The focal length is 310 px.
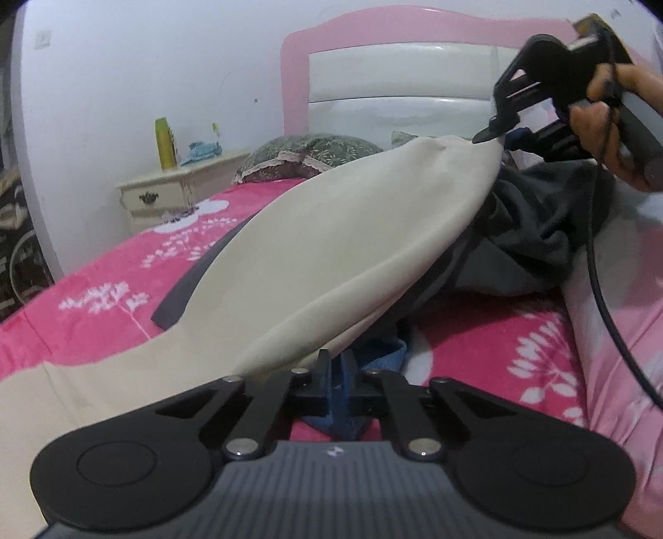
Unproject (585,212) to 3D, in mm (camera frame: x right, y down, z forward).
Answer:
(206, -60, 186)

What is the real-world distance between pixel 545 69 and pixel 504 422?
23.6cm

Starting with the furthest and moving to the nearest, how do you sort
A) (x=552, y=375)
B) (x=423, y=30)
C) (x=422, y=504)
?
1. (x=423, y=30)
2. (x=552, y=375)
3. (x=422, y=504)

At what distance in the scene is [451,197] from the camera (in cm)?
20.5

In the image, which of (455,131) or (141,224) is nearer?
(455,131)

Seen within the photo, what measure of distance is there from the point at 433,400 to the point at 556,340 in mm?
189

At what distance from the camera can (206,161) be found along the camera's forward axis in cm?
112.4

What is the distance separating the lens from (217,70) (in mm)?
1058

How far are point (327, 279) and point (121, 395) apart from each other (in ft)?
0.585

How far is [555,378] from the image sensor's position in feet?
0.561

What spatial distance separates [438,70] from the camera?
73.1 cm

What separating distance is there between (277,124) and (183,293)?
43.04 inches

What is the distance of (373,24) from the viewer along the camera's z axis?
0.740m

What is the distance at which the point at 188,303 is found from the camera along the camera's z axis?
0.247m

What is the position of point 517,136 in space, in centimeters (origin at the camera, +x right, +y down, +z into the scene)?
(16.2, -13.1, 21.4)

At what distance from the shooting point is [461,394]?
0.084 m

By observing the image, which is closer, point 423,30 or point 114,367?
point 114,367
